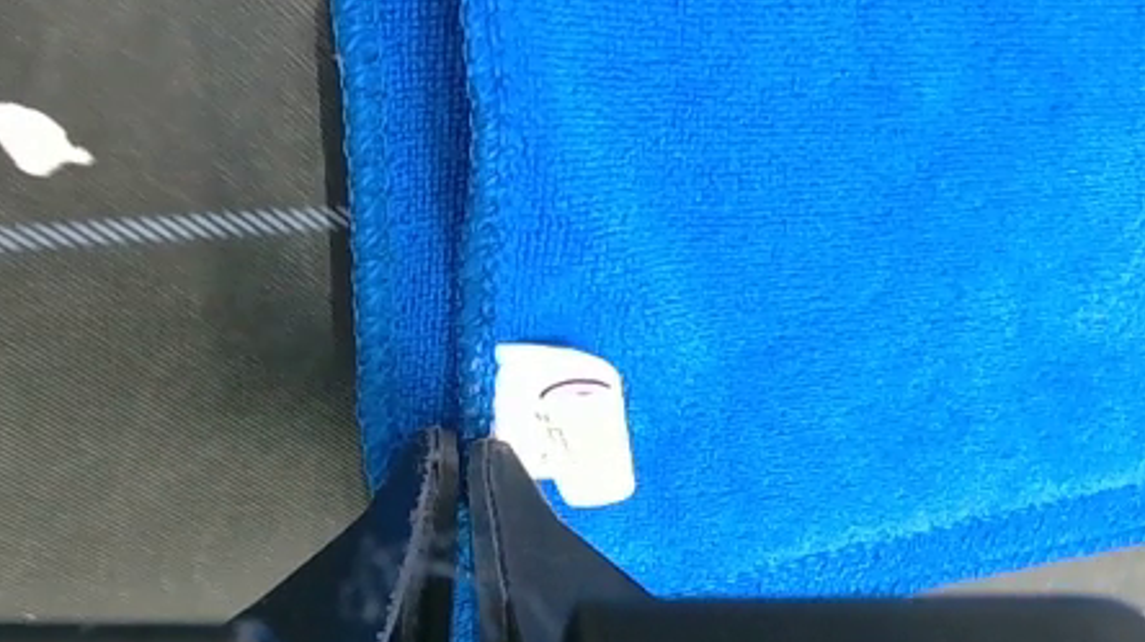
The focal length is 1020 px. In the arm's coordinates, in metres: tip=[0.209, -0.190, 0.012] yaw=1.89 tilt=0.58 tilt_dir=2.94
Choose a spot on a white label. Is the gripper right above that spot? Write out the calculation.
White label: at (563, 418)
Going straight down, the gripper lands at: (454, 457)
Gap right in the image ≈ 0.016 m
Gap up in the image ≈ 0.005 m
Image right, in the arm's axes = (cos(yaw), sin(yaw)) = (cos(1.89), sin(1.89)) = (-0.314, 0.949)
Image up, in the arm's axes = (-sin(yaw), cos(yaw)) = (-0.949, -0.314)
Move = gap right × image right + gap up × image up = 0.016 × (-0.314, 0.949) + 0.005 × (-0.949, -0.314) = (-0.010, 0.014) m
New position = tip + move = (0.209, -0.190) + (-0.010, 0.014) = (0.199, -0.176) m
Distance to move = √((-0.010)² + 0.014²) = 0.017 m
Lined up (within 0.02 m)? 0.017 < 0.02, so yes
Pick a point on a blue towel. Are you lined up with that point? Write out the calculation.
Blue towel: at (831, 76)
Going straight down, the gripper lands at: (454, 457)
Gap right in the image ≈ 0.056 m
Gap up in the image ≈ 0.054 m
Image right, in the arm's axes = (cos(yaw), sin(yaw)) = (cos(1.89), sin(1.89)) = (-0.314, 0.949)
Image up, in the arm's axes = (-sin(yaw), cos(yaw)) = (-0.949, -0.314)
Move = gap right × image right + gap up × image up = 0.056 × (-0.314, 0.949) + 0.054 × (-0.949, -0.314) = (-0.069, 0.036) m
New position = tip + move = (0.209, -0.190) + (-0.069, 0.036) = (0.140, -0.154) m
Distance to move = √((-0.069)² + 0.036²) = 0.078 m
Lined up (within 0.02 m)? 0.078 ≥ 0.02, so no
